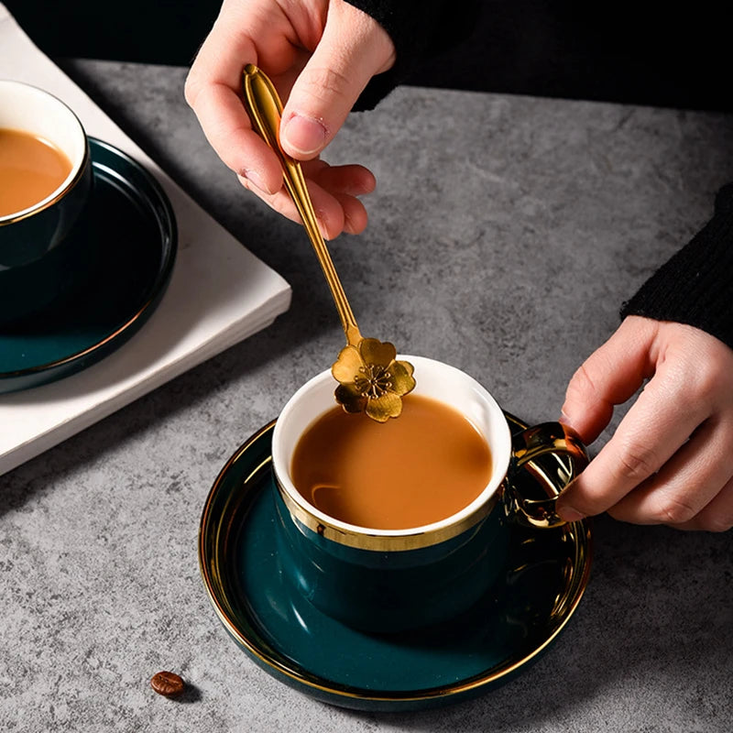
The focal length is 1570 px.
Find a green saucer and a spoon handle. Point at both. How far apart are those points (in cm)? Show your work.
Green saucer: at (369, 655), depth ≈ 54.5 cm
Spoon handle: at (296, 184), depth ≈ 58.5 cm
Gap across the image ≈ 17.0 cm
Depth gap = 58.5 - 54.5 = 4.0 cm
Distance = sqrt(gap across the image^2 + depth gap^2) = sqrt(17.0^2 + 4.0^2) = 17.5 cm
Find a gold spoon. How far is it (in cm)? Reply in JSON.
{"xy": [359, 355], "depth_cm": 55.5}
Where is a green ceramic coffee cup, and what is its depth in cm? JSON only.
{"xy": [426, 552], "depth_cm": 51.9}
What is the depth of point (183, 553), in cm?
59.1
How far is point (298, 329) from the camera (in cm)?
66.7
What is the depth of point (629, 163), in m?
0.745
